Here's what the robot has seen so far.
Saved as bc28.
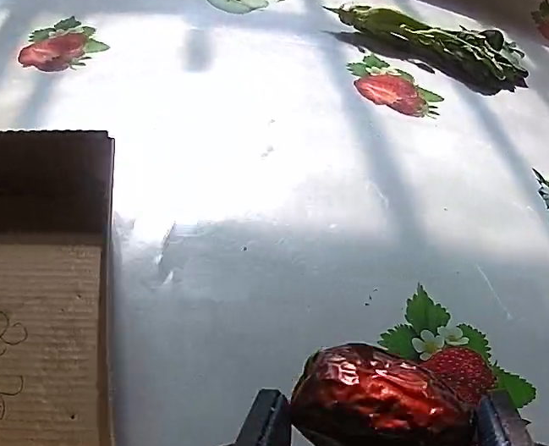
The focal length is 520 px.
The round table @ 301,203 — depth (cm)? about 28.5 centimetres
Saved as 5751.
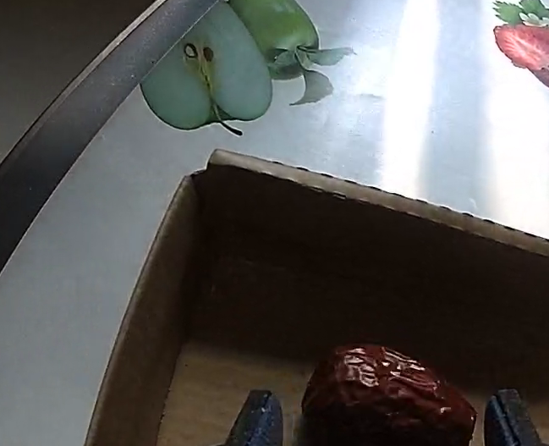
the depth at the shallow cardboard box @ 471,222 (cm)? about 12.7 centimetres
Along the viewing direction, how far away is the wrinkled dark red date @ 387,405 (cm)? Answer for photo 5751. about 11.2 centimetres
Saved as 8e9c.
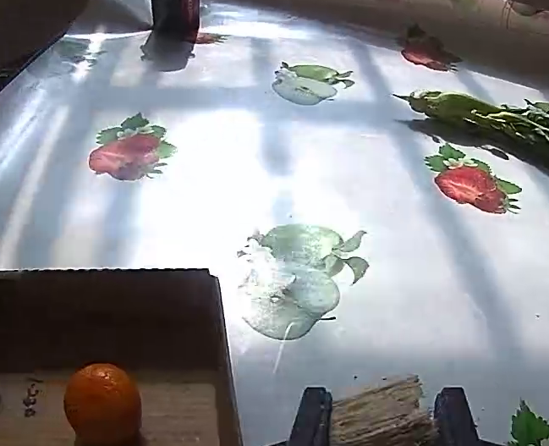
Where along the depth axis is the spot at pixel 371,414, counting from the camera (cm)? about 10.4 centimetres
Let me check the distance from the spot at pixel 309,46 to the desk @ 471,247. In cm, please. about 33.3 centimetres
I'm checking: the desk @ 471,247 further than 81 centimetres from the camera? no
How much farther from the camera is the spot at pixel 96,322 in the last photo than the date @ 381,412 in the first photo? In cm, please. 15.2 centimetres
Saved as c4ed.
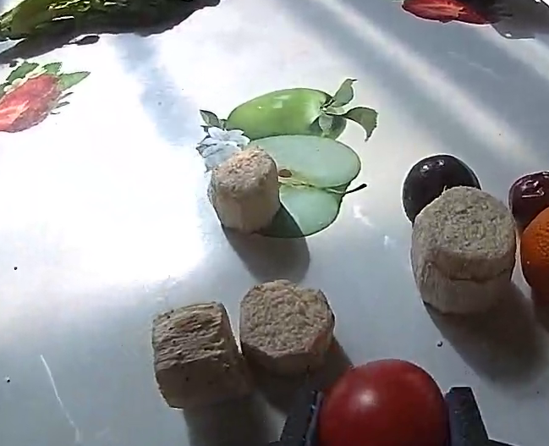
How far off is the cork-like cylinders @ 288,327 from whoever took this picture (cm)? about 14.0 centimetres
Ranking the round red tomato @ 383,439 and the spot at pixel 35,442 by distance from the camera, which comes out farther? the spot at pixel 35,442
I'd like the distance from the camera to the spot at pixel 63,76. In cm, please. about 28.7 centimetres
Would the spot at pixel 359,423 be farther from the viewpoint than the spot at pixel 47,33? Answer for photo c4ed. no
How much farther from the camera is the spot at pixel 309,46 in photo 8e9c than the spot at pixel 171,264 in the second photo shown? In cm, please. 44.0 centimetres
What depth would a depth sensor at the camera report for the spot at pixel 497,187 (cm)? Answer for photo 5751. about 18.6 centimetres
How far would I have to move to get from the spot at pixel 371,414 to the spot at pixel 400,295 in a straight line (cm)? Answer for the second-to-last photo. about 19.6 centimetres
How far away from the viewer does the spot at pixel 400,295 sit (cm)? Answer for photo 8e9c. about 29.3 centimetres
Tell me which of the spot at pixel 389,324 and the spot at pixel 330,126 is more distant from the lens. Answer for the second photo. the spot at pixel 330,126
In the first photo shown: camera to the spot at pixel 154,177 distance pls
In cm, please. about 28.4 centimetres
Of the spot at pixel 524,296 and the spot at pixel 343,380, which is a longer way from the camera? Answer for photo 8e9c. the spot at pixel 524,296
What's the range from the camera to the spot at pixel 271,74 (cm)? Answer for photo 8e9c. about 50.2 centimetres
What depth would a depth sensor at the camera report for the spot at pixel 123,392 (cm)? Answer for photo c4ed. about 15.0 centimetres
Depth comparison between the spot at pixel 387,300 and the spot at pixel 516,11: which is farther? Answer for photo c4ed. the spot at pixel 516,11
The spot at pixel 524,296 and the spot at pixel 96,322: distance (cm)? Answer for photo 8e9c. about 25.2 centimetres
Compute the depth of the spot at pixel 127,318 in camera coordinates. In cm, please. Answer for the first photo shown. about 22.1 centimetres
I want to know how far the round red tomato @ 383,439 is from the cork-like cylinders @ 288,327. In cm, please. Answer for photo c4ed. about 5.2 centimetres
